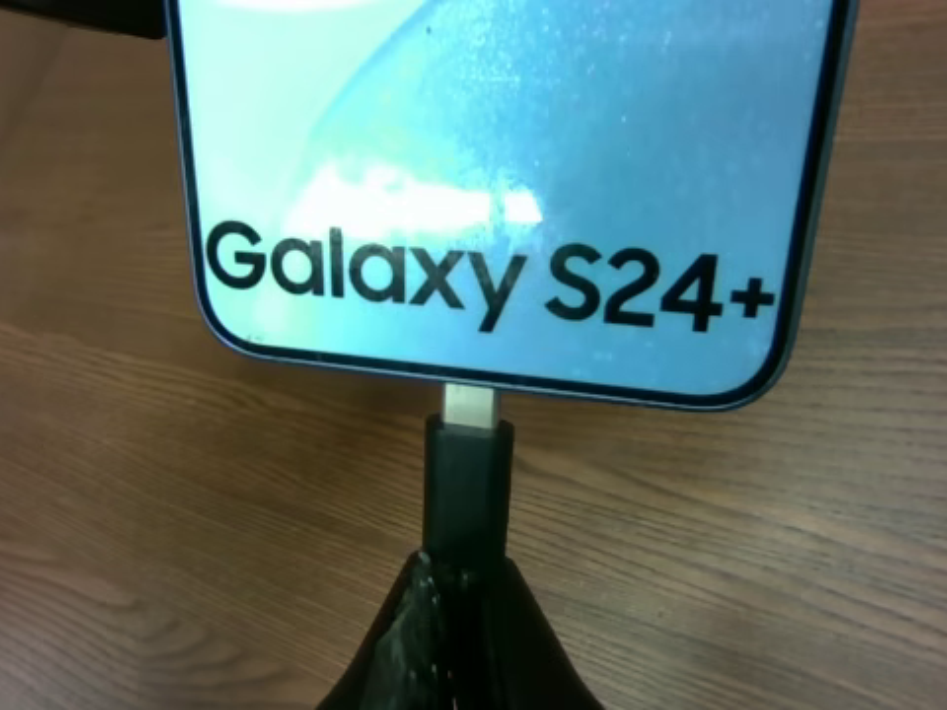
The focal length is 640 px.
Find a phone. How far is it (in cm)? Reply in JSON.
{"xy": [506, 178], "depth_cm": 7.1}
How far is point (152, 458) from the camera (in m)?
0.475
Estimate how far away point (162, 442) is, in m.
0.476
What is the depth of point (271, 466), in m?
0.434
